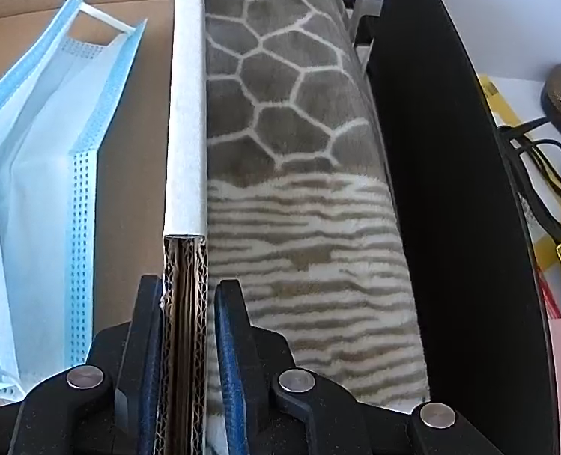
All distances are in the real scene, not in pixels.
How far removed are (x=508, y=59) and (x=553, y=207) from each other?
12.0 centimetres

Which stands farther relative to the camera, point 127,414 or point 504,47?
point 504,47

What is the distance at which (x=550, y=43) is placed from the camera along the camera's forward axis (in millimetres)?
304

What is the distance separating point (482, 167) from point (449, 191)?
0.034 metres

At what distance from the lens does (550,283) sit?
27.0 cm

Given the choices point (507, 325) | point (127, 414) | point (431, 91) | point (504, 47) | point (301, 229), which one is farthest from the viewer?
point (504, 47)

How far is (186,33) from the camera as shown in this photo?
128mm

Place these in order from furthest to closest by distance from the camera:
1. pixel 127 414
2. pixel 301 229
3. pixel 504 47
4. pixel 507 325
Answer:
pixel 504 47
pixel 301 229
pixel 507 325
pixel 127 414

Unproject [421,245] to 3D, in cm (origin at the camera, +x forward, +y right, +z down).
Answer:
(23.2, 7.3, 1.0)

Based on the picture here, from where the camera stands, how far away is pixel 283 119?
7.74 inches

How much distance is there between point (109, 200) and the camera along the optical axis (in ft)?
0.537

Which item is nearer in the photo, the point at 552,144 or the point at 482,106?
the point at 482,106

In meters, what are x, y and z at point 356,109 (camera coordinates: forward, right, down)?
(0.203, 0.036, -0.052)

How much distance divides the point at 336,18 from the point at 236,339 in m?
0.203

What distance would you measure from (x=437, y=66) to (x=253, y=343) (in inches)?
6.46

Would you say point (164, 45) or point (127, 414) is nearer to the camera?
point (127, 414)

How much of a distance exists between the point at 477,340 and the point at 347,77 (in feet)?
0.433

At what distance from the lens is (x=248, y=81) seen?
0.667 ft

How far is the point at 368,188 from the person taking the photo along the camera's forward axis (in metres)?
0.186

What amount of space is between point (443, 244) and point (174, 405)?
152mm

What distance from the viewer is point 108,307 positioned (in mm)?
153

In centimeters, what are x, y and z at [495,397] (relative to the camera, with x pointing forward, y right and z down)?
(15.1, 8.2, 6.5)

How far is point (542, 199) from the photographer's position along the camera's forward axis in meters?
0.295
